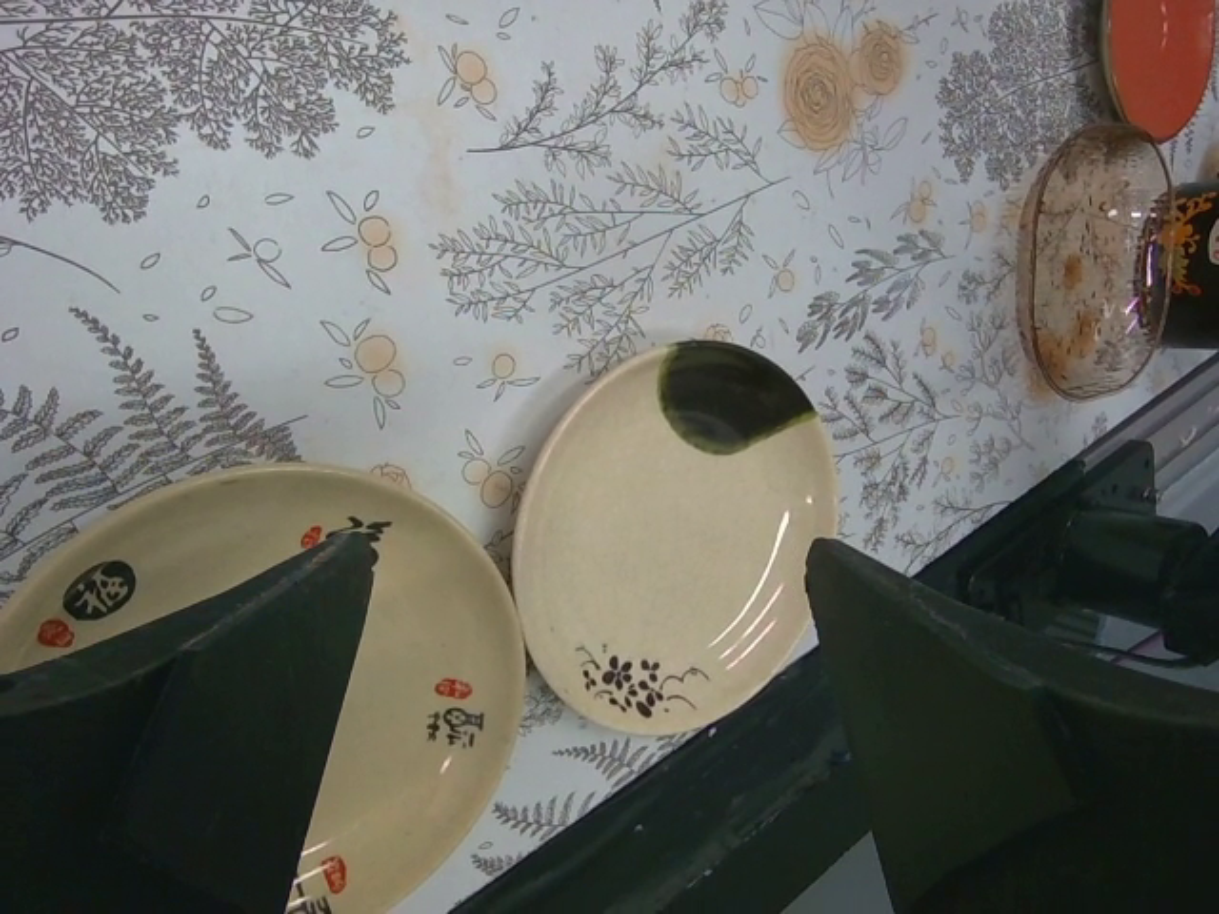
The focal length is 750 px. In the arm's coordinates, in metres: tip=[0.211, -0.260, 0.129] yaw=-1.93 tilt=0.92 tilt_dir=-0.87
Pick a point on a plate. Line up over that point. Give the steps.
Plate: pixel (682, 486)
Spot straight below the gripper: (426, 494)
Error right in the picture ≈ 0.108 m
Error up in the picture ≈ -0.006 m
Picture right, in the arm's axes = (cos(yaw), sin(yaw)) = (cos(-1.93), sin(-1.93)) = (-0.352, -0.936)
Picture up, in the arm's axes = (-sin(yaw), cos(yaw)) = (0.936, -0.352)
Move = error right × picture right + error up × picture up = 0.108 × (-0.352, -0.936) + (-0.006) × (0.936, -0.352) = (-0.044, -0.099) m
Goal = tip + move = (0.211, -0.260) + (-0.044, -0.099) = (0.167, -0.359) m
Distance to move = √((-0.044)² + (-0.099)²) = 0.108 m
Lined up to begin with (within 0.02 m)? 0.108 ≥ 0.02, so no
